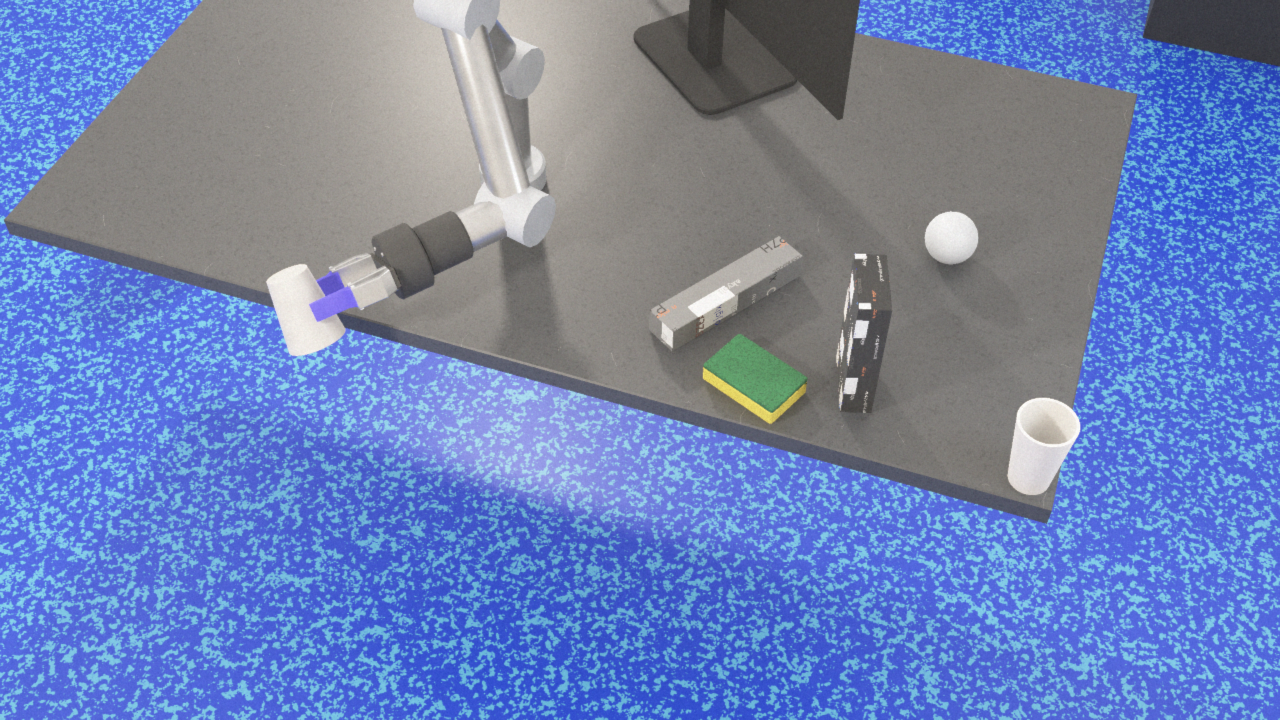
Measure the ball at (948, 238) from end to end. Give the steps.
Actual size ≈ 6.4 cm
Opposite edges: (925, 238), (977, 238)
Size in pixels = 977 − 925 = 52 px
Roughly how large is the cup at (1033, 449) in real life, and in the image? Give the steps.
Actual size ≈ 10.9 cm
Opposite edges: (1015, 488), (1058, 401)
Size in pixels = √((1058 − 1015)² + (488 − 401)²) = 97 px
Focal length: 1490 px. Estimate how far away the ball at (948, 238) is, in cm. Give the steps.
Distance from the camera = focal length × actual size / size in pixels = 1490 × 6.4 / 52 = 183.4 cm
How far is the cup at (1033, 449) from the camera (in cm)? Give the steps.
Distance from the camera = focal length × actual size / size in pixels = 1490 × 10.9 / 97 = 167.4 cm
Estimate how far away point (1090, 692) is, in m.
2.363
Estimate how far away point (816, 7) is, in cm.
188.2
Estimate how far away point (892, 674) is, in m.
2.380
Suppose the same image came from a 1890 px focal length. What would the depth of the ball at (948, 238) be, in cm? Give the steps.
Distance from the camera = focal length × actual size / size in pixels = 1890 × 6.4 / 52 = 232.6 cm
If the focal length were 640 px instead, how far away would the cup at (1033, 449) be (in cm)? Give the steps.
Distance from the camera = focal length × actual size / size in pixels = 640 × 10.9 / 97 = 71.9 cm
